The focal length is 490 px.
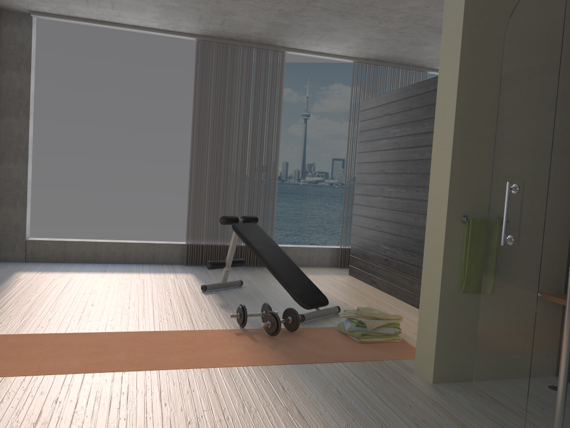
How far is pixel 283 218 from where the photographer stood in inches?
1436

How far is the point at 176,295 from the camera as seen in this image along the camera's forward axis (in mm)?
4546

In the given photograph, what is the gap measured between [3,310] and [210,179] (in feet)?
9.42

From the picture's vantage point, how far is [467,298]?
2.85 m

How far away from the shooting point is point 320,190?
35.7 m

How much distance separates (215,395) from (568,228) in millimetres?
1798

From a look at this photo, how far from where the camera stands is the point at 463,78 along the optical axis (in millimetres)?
2731

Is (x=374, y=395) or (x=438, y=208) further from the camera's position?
(x=438, y=208)

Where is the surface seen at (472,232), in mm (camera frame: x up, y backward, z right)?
(-101, -2749, 1046)

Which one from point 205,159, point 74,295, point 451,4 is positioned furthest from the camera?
point 205,159

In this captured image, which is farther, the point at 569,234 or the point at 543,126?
the point at 543,126

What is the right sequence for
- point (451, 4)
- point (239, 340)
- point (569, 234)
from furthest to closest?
1. point (239, 340)
2. point (451, 4)
3. point (569, 234)

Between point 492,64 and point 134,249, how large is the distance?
14.9 feet

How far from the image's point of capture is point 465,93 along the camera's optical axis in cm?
274

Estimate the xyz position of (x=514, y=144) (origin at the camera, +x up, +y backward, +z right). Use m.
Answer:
(0.33, -2.33, 1.08)

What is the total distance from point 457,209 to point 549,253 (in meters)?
0.73

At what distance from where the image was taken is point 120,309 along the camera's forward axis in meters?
3.97

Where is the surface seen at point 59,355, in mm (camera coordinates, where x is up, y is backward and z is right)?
(-828, -2887, -1317)

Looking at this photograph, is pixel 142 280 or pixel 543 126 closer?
pixel 543 126

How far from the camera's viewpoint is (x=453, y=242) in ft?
9.17

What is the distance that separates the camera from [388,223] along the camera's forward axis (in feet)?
17.2

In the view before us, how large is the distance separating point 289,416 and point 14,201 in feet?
15.0

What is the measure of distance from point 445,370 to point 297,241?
33477mm
